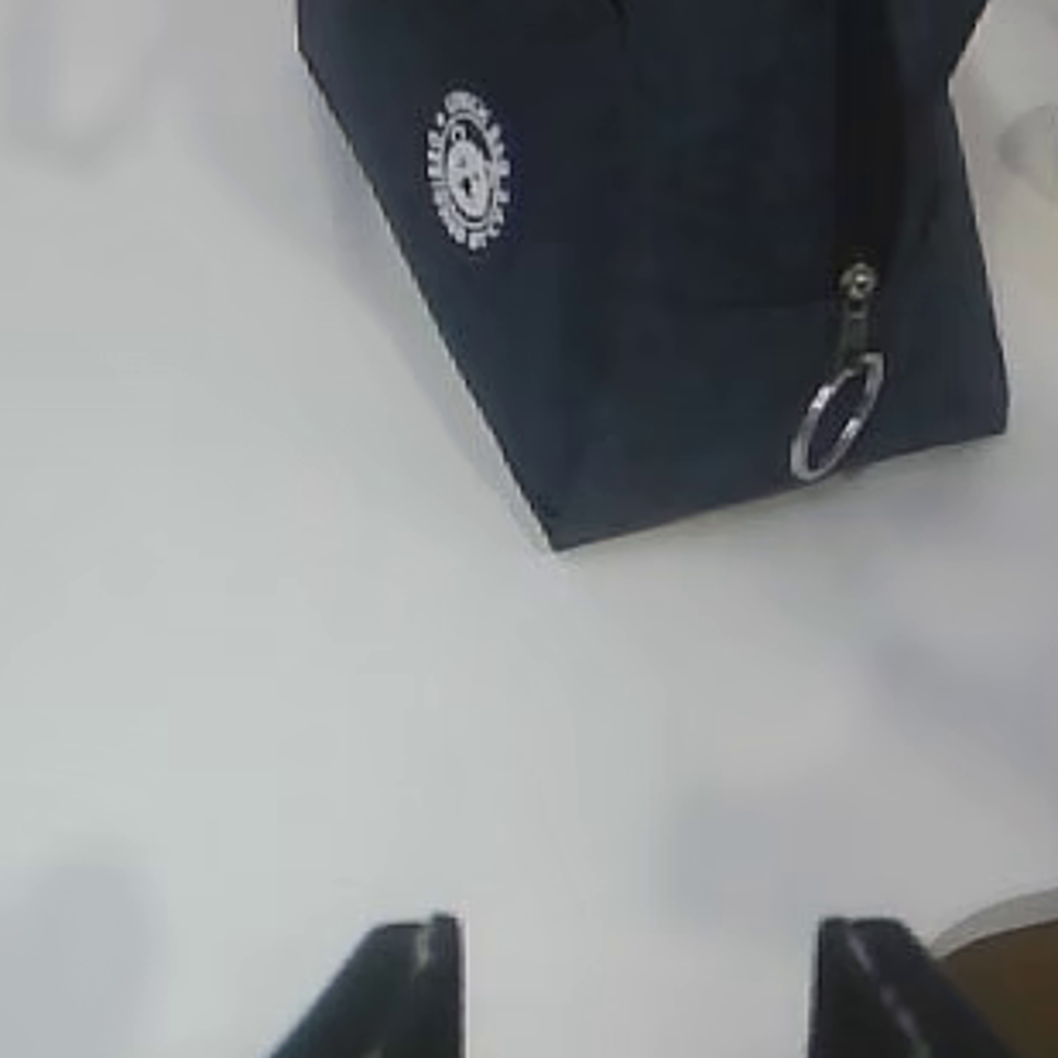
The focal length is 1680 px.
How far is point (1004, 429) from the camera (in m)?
0.398
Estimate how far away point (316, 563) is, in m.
0.381
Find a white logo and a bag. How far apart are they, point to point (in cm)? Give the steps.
White logo: at (463, 159), depth ~ 36.5 cm
Bag: at (631, 70), depth ~ 30.8 cm
Offset in the image plane ~ 3.5 cm
Depth offset = 36.5 - 30.8 = 5.7 cm
Total distance = sqrt(offset in the image plane**2 + depth offset**2) = sqrt(3.5**2 + 5.7**2) = 6.7 cm
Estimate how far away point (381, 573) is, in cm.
38.0
